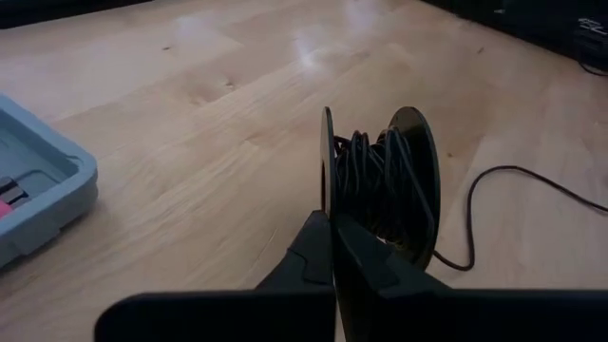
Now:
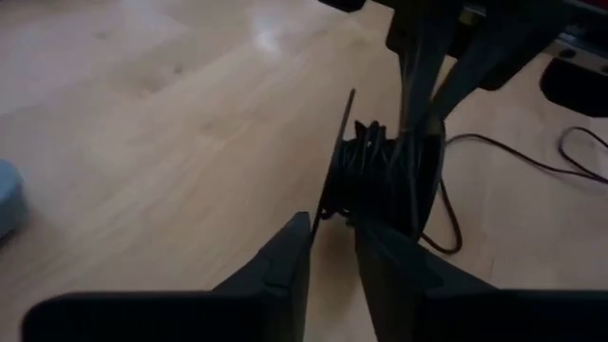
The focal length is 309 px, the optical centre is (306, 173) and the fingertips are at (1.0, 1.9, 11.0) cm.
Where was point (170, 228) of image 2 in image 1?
[215, 225]
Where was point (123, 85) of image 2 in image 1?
[181, 94]
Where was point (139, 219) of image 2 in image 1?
[188, 215]
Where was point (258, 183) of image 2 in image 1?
[298, 193]
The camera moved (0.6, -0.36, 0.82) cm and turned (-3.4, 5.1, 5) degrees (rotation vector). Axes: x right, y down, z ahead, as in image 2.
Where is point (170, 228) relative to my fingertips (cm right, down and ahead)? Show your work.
Match in image 1: (215, 225)
Lens distortion: small
Without the rotation = (215, 225) rotated by (3.4, -5.1, -5) degrees = (189, 217)
Shift in x = 189 - 170 = 19 px
Pixels from centre = 189 - 306 = -117 px
Depth = (focal length * move right - pixels from centre * move ahead) / shift = (309 * 0.6 - (-117) * 0.82) / 19 = (185.4 - (-95.94)) / 19 = 281.34 / 19 = 14.8 cm
Right of the camera = (x - centre x) * depth / focal length = (170 - 306) * 14.8 / 309 = -6.5 cm
Down from the camera = (y - centre y) * depth / focal length = (228 - 173) * 14.8 / 309 = 2.6 cm
From the fingertips = (right, down, depth) - fingertips = (-6.5, 2.6, 14.8) - (1.0, 1.9, 11.0) = (-7.5, 0.7, 3.8) cm
Is that point where the fingertips would close? no
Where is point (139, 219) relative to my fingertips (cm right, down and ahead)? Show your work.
Match in image 1: (188, 215)
Lens distortion: small
Without the rotation = (188, 215) rotated by (3.4, -5.1, -5) degrees = (160, 209)
Shift in x = 160 - 139 = 21 px
Pixels from centre = 160 - 306 = -146 px
Depth = (focal length * move right - pixels from centre * move ahead) / shift = (309 * 0.6 - (-146) * 0.82) / 21 = (185.4 - (-119.72)) / 21 = 305.12 / 21 = 14.5 cm
Right of the camera = (x - centre x) * depth / focal length = (139 - 306) * 14.5 / 309 = -7.8 cm
Down from the camera = (y - centre y) * depth / focal length = (219 - 173) * 14.5 / 309 = 2.2 cm
From the fingertips = (right, down, depth) - fingertips = (-7.8, 2.2, 14.5) - (1.0, 1.9, 11.0) = (-8.8, 0.3, 3.5) cm
Is that point where the fingertips would close? no
